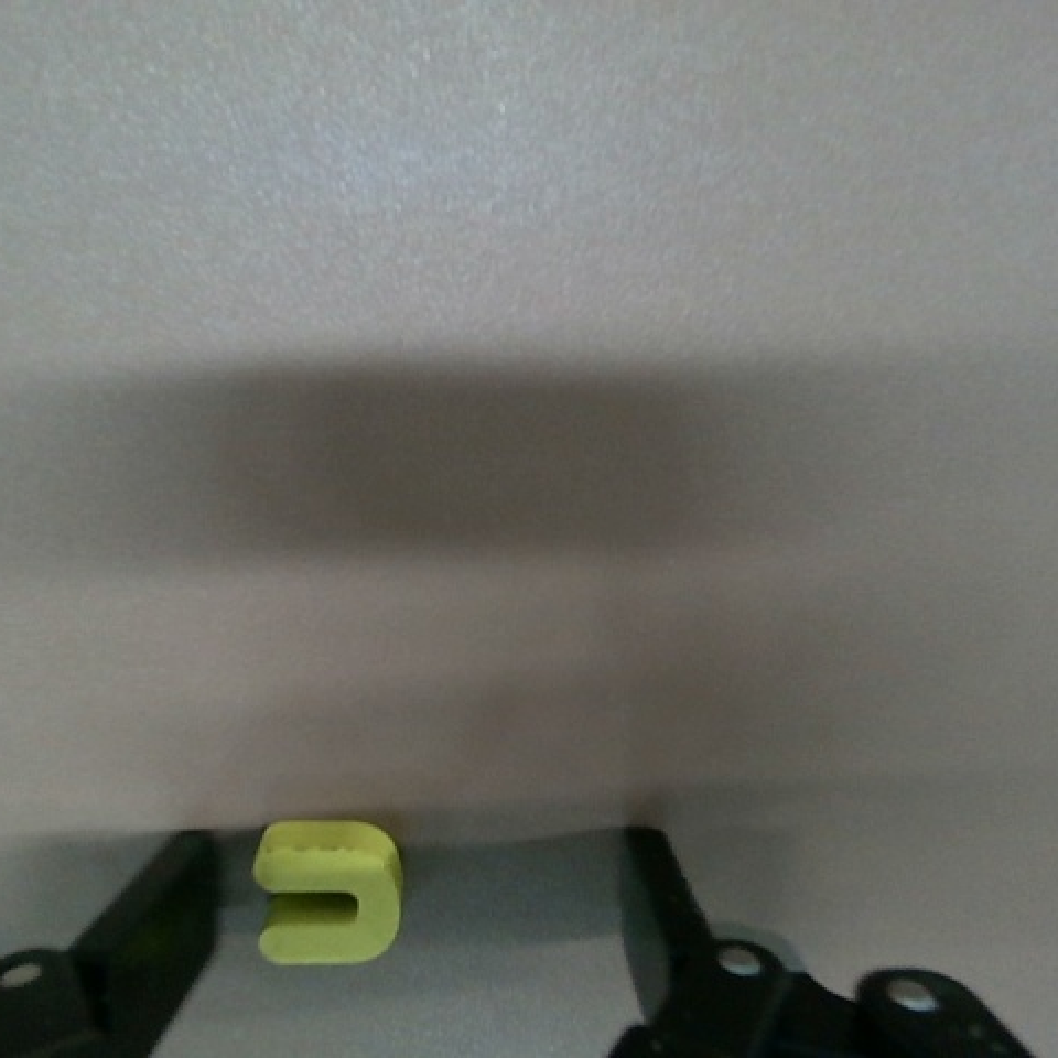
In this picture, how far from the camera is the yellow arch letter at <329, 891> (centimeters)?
Maybe 15 cm.
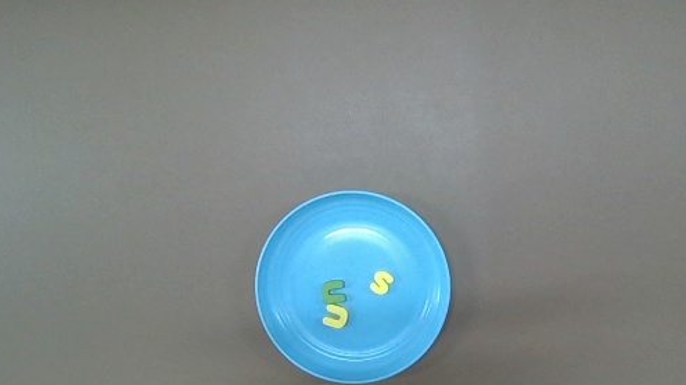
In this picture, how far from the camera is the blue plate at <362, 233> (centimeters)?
Maybe 56 cm.
